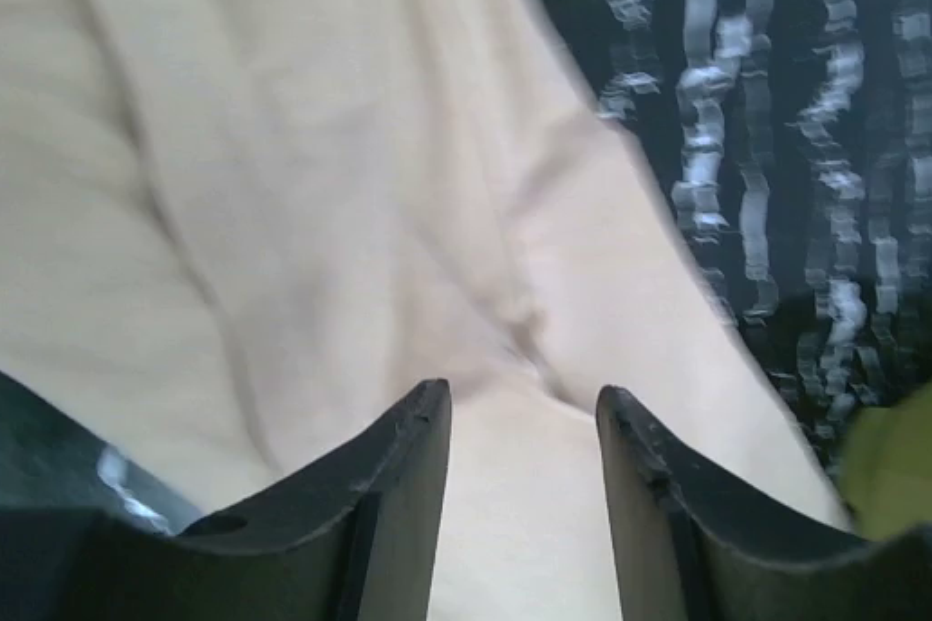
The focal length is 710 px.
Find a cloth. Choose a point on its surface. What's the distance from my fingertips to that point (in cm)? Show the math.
Where the fingertips would meet: pixel (522, 401), depth ≈ 14.9 cm
Cloth: pixel (286, 166), depth ≈ 23.4 cm
Ahead = object depth - fingertip depth = 23.4 - 14.9 = 8.5 cm
Right of the fingertips ≈ -8.0 cm
Down from the fingertips ≈ -6.7 cm
Distance = sqrt(ahead^2 + right^2 + down^2) = sqrt(8.5^2 + (-8.0)^2 + (-6.7)^2) = 13.5 cm
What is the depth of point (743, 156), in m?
0.37
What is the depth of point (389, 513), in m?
0.09
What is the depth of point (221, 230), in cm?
22.4
